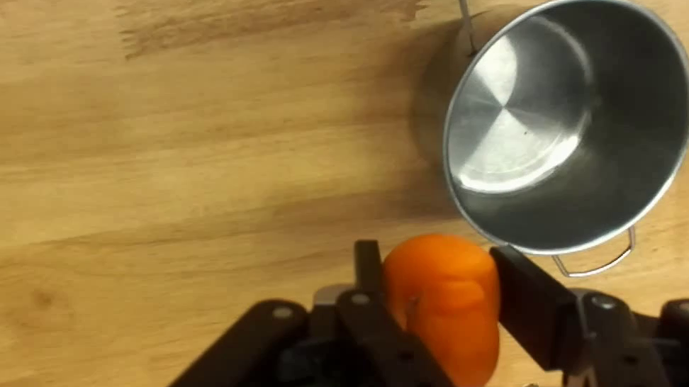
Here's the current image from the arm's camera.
I'm trying to figure out how much farther back the point at (91,316) is than the orange rubber duck seen at (451,302). Any idea?
[a] 186 mm
[b] 130 mm
[c] 91 mm
[b] 130 mm
I need to know: is the point at (661,44) over 400 mm from the camera?
[a] No
[b] Yes
[a] No
Which is more close to camera, the point at (529,232) or the point at (310,211)?
[a] the point at (310,211)
[b] the point at (529,232)
[b] the point at (529,232)
From this vantage point, how far off is the point at (37,234)?
[a] 67 mm
[b] 256 mm
[c] 131 mm
[d] 501 mm
[b] 256 mm
How far is the point at (37,234) located from the orange rubber duck seen at (451,302)?
[a] 500 mm
[b] 214 mm
[c] 327 mm
[b] 214 mm
Would you say the point at (544,17) lies more than 100 mm from where the camera is?
[a] Yes
[b] No
[a] Yes
The point at (529,232) is how far from the point at (661,44)?
[a] 20 mm
[b] 88 mm
[c] 42 mm
[b] 88 mm
